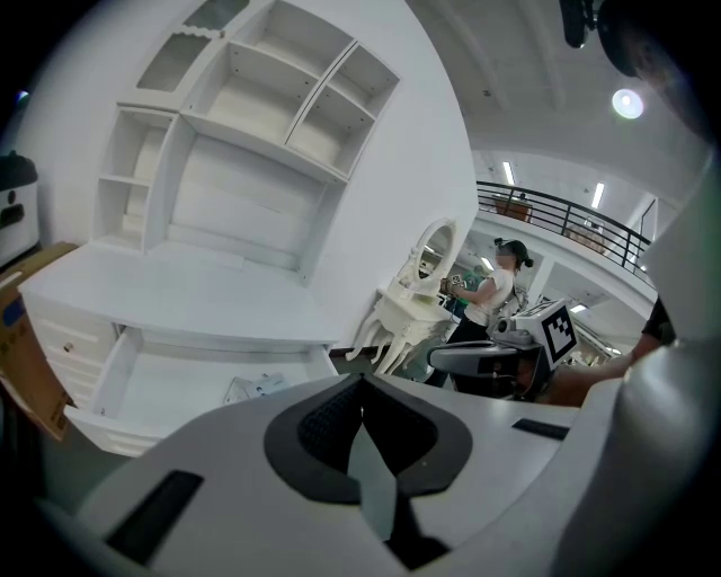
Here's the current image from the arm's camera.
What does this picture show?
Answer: A wide-angle view past a gripper shows a white desk with shelves and an open drawer, with a person in a cap standing near a vanity table with an oval mirror.
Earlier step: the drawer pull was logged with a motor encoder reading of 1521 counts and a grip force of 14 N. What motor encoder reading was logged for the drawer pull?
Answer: 1521 counts
Can you estimate how far the point at 256,385 is from the spot at 392,247 in m?
Answer: around 1.20 m
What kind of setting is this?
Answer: A large indoor space with a railed upper level
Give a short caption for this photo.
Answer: Gripper facing a white desk with an open drawer
